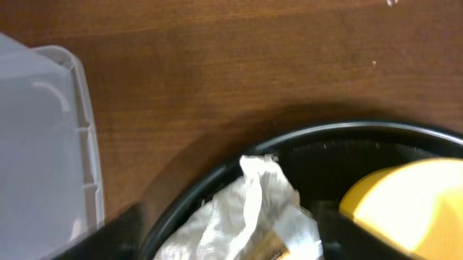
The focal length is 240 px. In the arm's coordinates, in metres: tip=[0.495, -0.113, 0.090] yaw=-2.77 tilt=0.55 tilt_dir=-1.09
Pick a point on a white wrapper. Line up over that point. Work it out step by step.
White wrapper: pixel (246, 212)
Where the gripper would land: (237, 189)
Offset right in the image: about 0.006 m
Offset up in the image: about -0.014 m
Image right, in the arm's axes = (cos(yaw), sin(yaw)) = (cos(-2.77), sin(-2.77)) = (-0.932, -0.363)
Image up, in the arm's axes = (-sin(yaw), cos(yaw)) = (0.363, -0.932)
Move = offset right * image right + offset up * image up = 0.006 * (-0.932, -0.363) + (-0.014) * (0.363, -0.932) = (-0.011, 0.011) m
New position = tip + move = (0.495, -0.113) + (-0.011, 0.011) = (0.484, -0.102) m
Length of the move = sqrt((-0.011)^2 + 0.011^2) = 0.016 m
Lined up to begin with (within 0.02 m)? 0.016 < 0.02, so yes
